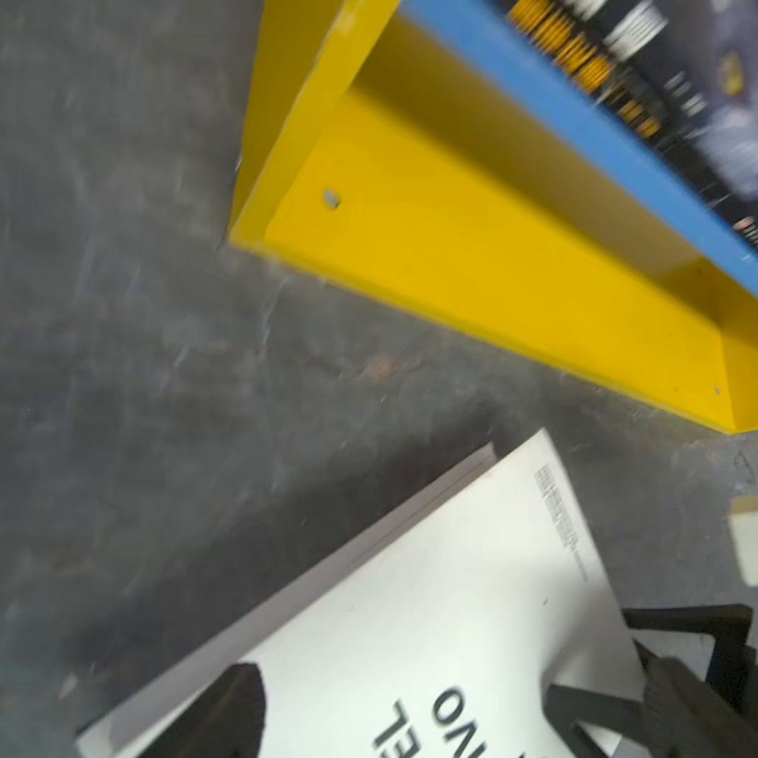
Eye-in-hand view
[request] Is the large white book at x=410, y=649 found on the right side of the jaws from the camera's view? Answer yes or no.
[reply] no
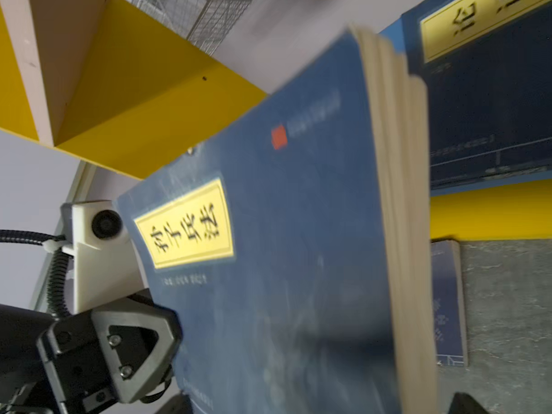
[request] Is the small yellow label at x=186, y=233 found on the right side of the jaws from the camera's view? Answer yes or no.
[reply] no
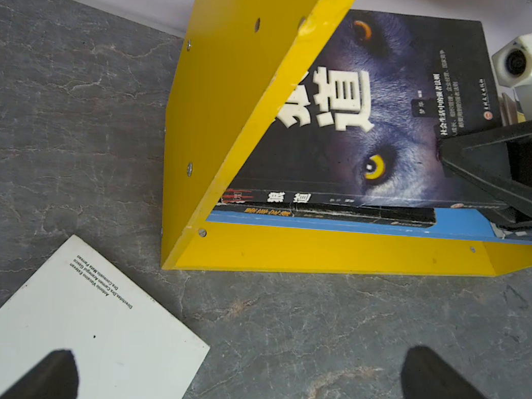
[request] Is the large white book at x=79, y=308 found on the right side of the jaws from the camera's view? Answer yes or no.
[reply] no
